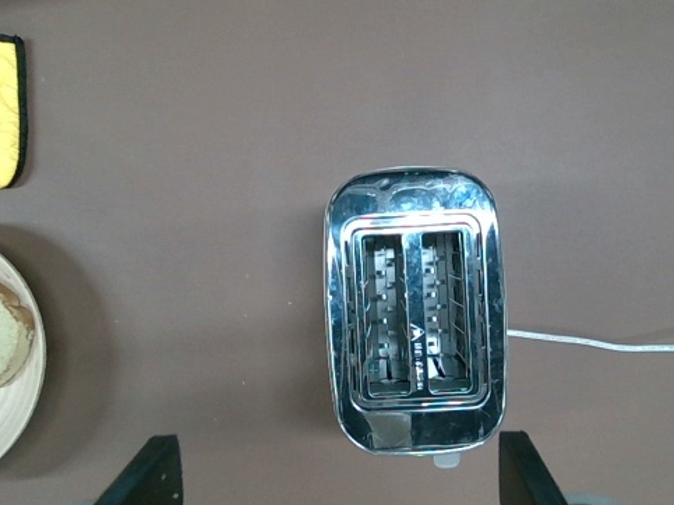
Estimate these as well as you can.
Need depth of pixel 318,475 from the camera.
A. 166.2 cm
B. 103.5 cm
C. 64.5 cm
C
Which one's nearer, pixel 9,70 or pixel 441,230?
A. pixel 441,230
B. pixel 9,70
A
How far is pixel 480,242 from where the picture was taken?
A. 27.4 cm
B. 45.2 cm
B
